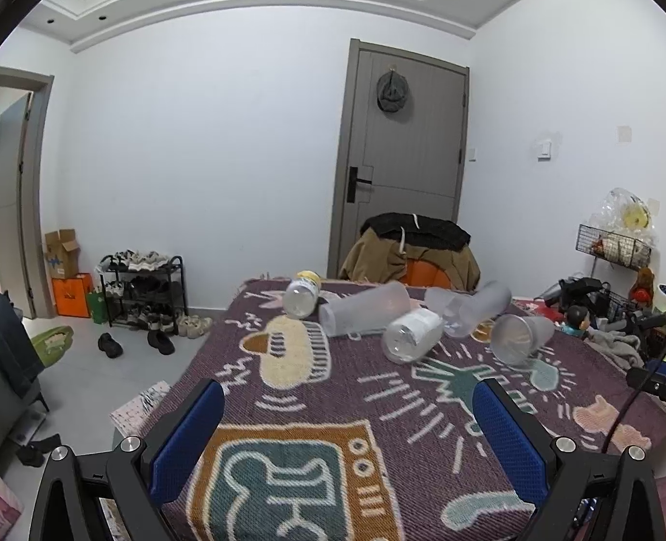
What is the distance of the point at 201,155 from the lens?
5.755 feet

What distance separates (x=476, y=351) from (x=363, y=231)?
0.99 m

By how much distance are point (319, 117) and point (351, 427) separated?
6.192ft

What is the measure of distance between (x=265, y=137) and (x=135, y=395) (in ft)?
5.58

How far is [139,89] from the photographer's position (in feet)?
5.02

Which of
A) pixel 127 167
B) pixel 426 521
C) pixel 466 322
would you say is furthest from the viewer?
pixel 127 167

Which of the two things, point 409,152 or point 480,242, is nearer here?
point 480,242

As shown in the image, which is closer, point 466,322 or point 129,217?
point 466,322

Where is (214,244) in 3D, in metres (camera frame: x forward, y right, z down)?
(1.940, -0.819, -0.186)

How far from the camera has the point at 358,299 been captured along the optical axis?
1.707ft

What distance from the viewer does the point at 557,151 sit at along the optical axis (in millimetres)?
995

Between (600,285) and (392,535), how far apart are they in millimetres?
824

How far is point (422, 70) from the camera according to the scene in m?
1.70

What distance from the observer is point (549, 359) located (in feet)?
1.47

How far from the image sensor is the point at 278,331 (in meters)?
0.51

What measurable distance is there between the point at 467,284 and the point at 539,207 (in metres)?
0.54

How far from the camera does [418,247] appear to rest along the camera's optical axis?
4.381 feet

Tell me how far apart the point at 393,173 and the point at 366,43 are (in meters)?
0.99

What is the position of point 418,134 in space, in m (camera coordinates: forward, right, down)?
(1.843, 0.577, -0.951)

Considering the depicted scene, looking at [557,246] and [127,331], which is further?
[127,331]

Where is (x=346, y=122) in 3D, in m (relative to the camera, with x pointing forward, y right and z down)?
(1.784, 0.081, -0.978)

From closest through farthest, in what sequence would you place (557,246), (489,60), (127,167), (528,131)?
(557,246), (528,131), (489,60), (127,167)

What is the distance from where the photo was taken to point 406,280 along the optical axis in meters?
1.37
